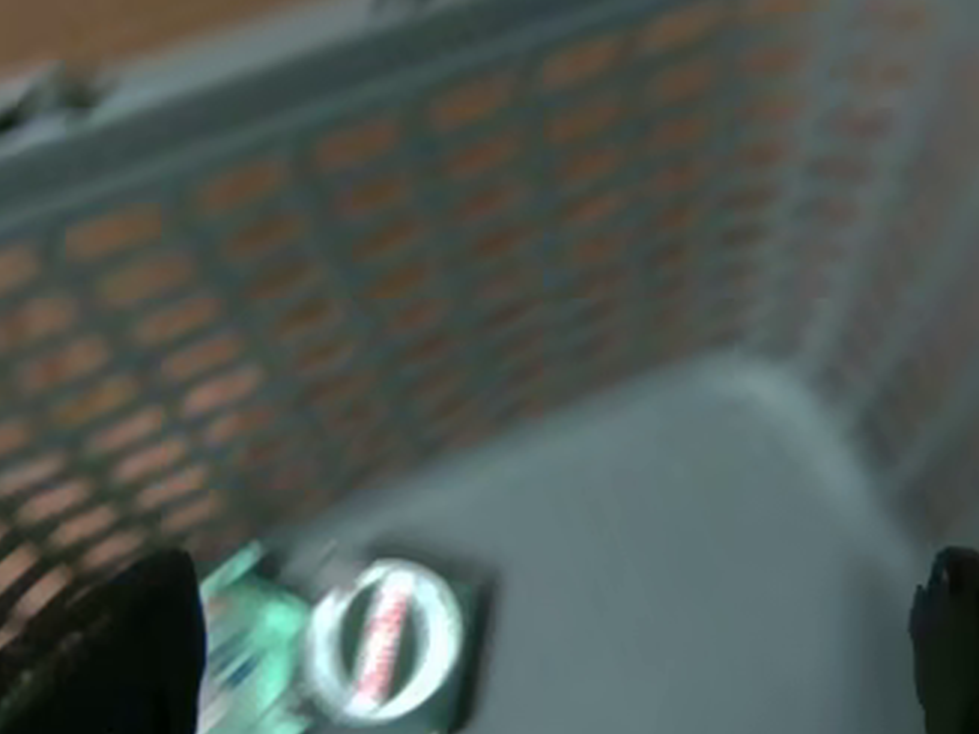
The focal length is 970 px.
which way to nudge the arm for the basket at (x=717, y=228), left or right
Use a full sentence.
Horizontally, the basket is offset from the gripper to the right.
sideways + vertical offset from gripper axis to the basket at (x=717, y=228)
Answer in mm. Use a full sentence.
To line the gripper up with the basket at (x=717, y=228) in its own frame, it should move 68 mm right and 89 mm down.
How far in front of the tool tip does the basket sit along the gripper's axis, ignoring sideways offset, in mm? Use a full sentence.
Ignoring sideways offset, the basket is ahead of the fingertips along the approach axis by 291 mm.
